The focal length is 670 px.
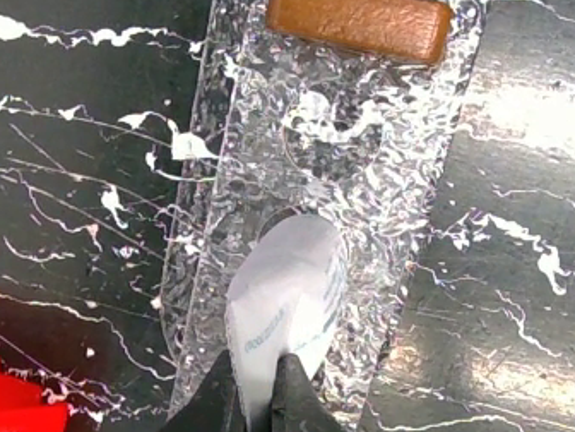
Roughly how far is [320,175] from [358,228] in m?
0.030

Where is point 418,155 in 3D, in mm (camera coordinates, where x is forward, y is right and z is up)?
(305, 59, 27)

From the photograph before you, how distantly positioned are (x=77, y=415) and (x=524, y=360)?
235mm

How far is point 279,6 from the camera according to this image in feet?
0.742

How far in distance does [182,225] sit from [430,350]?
135 mm

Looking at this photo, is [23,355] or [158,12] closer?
[158,12]

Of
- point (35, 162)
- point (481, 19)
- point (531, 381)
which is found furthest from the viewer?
point (35, 162)

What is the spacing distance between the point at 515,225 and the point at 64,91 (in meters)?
0.223

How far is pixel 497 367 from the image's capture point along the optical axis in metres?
0.316

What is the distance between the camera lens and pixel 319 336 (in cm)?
17.6

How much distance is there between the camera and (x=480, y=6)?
11.53 inches

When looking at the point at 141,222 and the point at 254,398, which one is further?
the point at 141,222

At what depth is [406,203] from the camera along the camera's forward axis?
30.9cm

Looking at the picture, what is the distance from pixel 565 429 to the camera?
31.5cm

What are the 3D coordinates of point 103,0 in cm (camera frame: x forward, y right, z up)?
(31.9, -8.6, 10.0)

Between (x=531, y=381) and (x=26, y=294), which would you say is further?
(x=26, y=294)

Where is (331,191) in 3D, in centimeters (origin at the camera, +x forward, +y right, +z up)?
(31.3, 2.0, 1.1)

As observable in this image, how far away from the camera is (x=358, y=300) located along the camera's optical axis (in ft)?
1.043

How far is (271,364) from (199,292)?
0.639ft

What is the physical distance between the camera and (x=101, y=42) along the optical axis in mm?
322

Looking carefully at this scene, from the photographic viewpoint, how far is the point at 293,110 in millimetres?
311

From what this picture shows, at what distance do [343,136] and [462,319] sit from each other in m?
0.103

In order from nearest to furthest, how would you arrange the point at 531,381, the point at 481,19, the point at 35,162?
the point at 481,19 < the point at 531,381 < the point at 35,162
